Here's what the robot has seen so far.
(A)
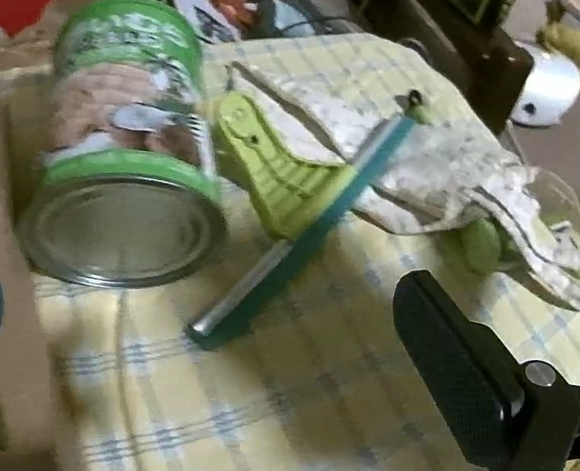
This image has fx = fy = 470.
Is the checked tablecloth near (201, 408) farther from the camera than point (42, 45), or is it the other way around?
Probably point (42, 45).
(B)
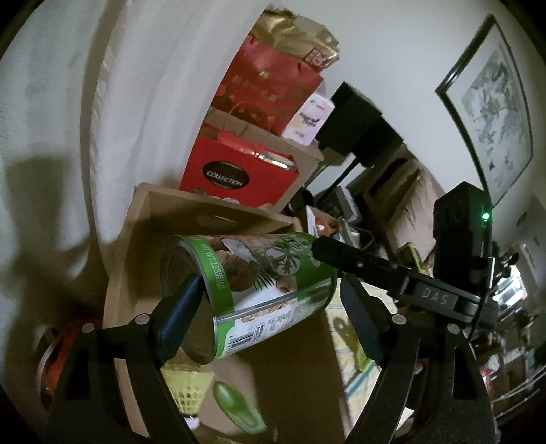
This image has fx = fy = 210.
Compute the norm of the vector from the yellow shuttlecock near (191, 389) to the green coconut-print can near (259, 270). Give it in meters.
It comes to 0.160 metres.
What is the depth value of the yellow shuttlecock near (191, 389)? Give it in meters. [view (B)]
Close to 0.151 metres.
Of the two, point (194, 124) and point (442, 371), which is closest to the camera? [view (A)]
Point (442, 371) is in front.
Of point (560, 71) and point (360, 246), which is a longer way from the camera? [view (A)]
I'd go with point (560, 71).
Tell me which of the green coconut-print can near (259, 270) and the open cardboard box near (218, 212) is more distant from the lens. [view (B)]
It's the open cardboard box.
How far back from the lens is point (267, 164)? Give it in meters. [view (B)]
0.480 metres from the camera.
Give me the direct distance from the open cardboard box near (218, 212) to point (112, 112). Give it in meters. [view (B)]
My estimate is 0.202 metres.
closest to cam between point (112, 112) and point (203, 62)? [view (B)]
Closer: point (112, 112)
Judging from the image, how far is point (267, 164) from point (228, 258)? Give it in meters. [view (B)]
0.389 metres or so.
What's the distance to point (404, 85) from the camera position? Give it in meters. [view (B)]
I'd estimate 0.705 metres.
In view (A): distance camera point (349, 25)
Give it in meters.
Somewhere near 0.684 metres.
